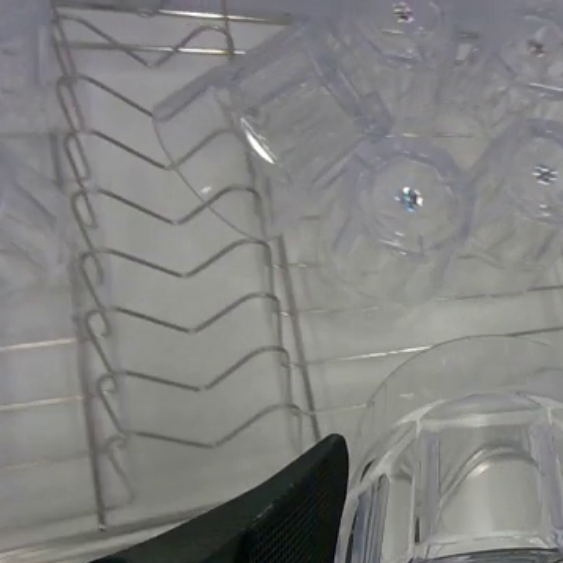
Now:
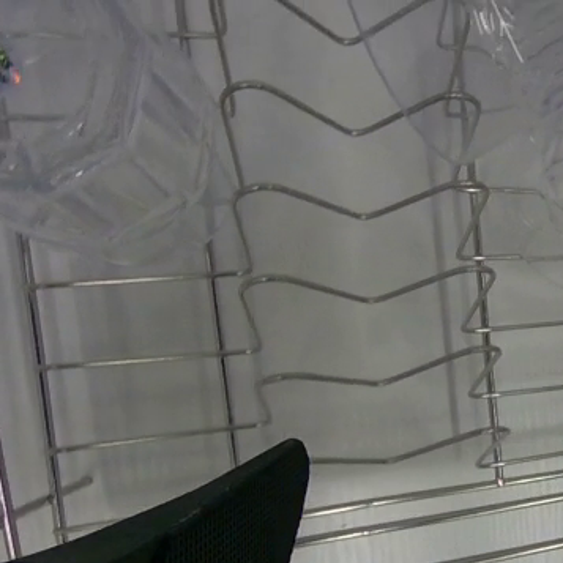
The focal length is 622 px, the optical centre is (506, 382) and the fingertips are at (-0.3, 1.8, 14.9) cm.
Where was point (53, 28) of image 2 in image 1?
out of view
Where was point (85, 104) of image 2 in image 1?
out of view
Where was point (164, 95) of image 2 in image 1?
[31, 203]
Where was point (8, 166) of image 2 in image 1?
out of view
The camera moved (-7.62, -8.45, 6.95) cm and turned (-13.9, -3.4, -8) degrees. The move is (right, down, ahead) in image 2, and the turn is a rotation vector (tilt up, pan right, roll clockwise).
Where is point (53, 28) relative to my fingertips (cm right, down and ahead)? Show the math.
Match in image 1: out of view, so can't triangulate
Depth by eye: about 14.3 cm
Right of the camera = (x - centre x) * depth / focal length = (53 - 506) * 14.3 / 622 = -10.4 cm
Down from the camera = (y - centre y) * depth / focal length = (28 - 382) * 14.3 / 622 = -8.1 cm
Offset = (right, down, depth) - fingertips = (-10.4, -8.1, 14.3) - (-0.3, 1.8, 14.9) = (-10.1, -9.9, -0.6) cm
Would closing now pinch that exact spot? no
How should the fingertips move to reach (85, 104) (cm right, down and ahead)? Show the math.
Match in image 1: out of view, so can't triangulate
Depth by eye: about 15.0 cm
Right of the camera: about -10.3 cm
Down from the camera: about -6.8 cm
Offset = (right, down, depth) - fingertips = (-10.3, -6.8, 15.0) - (-0.3, 1.8, 14.9) = (-10.0, -8.6, 0.1) cm
Would closing now pinch that exact spot? no
